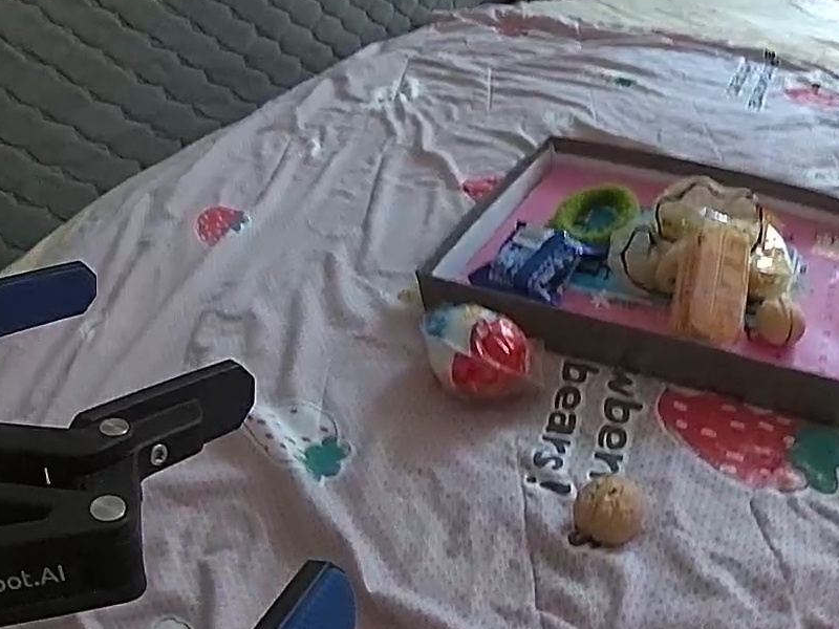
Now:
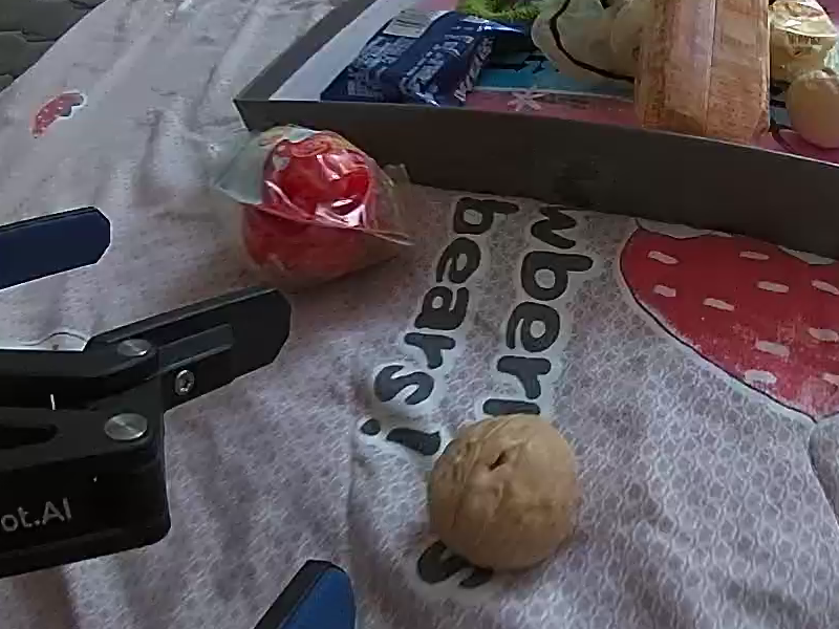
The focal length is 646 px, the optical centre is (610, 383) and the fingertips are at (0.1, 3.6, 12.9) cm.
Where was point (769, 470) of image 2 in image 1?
[730, 509]
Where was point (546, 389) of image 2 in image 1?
[621, 468]
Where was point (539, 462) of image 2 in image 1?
[629, 493]
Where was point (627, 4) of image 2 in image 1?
[668, 249]
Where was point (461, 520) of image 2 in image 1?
[595, 516]
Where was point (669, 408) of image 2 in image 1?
[683, 480]
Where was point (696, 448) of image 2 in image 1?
[696, 498]
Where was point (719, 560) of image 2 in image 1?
[706, 543]
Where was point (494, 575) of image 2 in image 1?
[602, 545]
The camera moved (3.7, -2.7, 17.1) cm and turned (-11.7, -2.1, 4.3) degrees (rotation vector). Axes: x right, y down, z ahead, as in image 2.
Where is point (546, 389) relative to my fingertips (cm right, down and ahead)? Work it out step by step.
In image 1: (621, 468)
Lens distortion: small
Without the rotation = (621, 468) rotated by (11.7, 2.1, -4.3) degrees = (646, 334)
Shift in x = 646 - 546 = 100 px
Pixels from centre = 646 - 610 = 36 px
Depth = (focal length * move right - pixels from centre * move ahead) / shift = (646 * 3.7 - 36 * 17.1) / 100 = (2390.2 - 615.6) / 100 = 1774.6 / 100 = 17.7 cm
Right of the camera = (x - centre x) * depth / focal length = (546 - 610) * 17.7 / 646 = -1.8 cm
Down from the camera = (y - centre y) * depth / focal length = (389 - 383) * 17.7 / 646 = 0.2 cm
Offset = (right, down, depth) - fingertips = (-1.8, 0.2, 17.7) - (0.1, 3.6, 12.9) = (-1.9, -3.4, 4.8) cm
Between the fingers? no
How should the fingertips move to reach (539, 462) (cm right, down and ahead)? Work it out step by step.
In image 1: (629, 493)
Lens distortion: small
Without the rotation = (629, 493) rotated by (11.7, 2.1, -4.3) degrees = (656, 358)
Shift in x = 656 - 539 = 117 px
Pixels from centre = 656 - 610 = 46 px
Depth = (focal length * move right - pixels from centre * move ahead) / shift = (646 * 3.7 - 46 * 17.1) / 117 = (2390.2 - 786.6) / 117 = 1603.6 / 117 = 13.7 cm
Right of the camera = (x - centre x) * depth / focal length = (539 - 610) * 13.7 / 646 = -1.5 cm
Down from the camera = (y - centre y) * depth / focal length = (462 - 383) * 13.7 / 646 = 1.7 cm
Offset = (right, down, depth) - fingertips = (-1.5, 1.7, 13.7) - (0.1, 3.6, 12.9) = (-1.6, -1.9, 0.8) cm
Between the fingers? maybe
